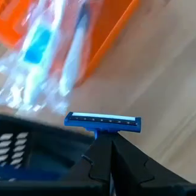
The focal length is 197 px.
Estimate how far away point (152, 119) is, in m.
0.20
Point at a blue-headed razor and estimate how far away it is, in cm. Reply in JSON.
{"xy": [103, 121], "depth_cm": 9.9}
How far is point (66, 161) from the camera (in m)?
0.20
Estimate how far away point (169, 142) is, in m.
0.20
